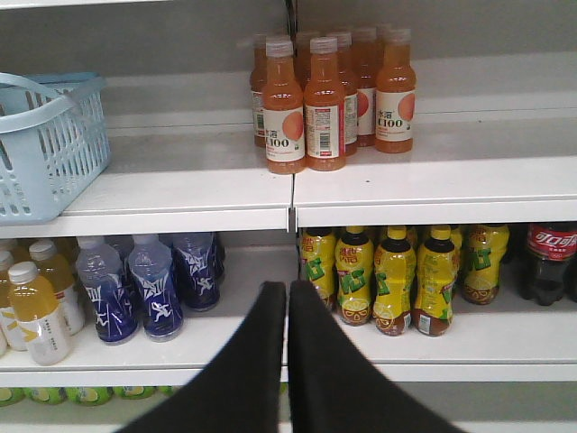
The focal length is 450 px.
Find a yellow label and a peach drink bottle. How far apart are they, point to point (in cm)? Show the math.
Yellow label: pixel (393, 266), depth ≈ 72.2 cm
Peach drink bottle: pixel (325, 90), depth ≈ 65.8 cm
Difference across the image ≈ 29.2 cm
Depth difference = 72.2 - 65.8 = 6.4 cm
Distance = √(difference across the image² + depth difference²) = √(29.2² + 6.4²) = 29.9 cm
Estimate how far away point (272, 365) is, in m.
0.077
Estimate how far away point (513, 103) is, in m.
0.872
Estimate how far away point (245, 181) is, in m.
0.690
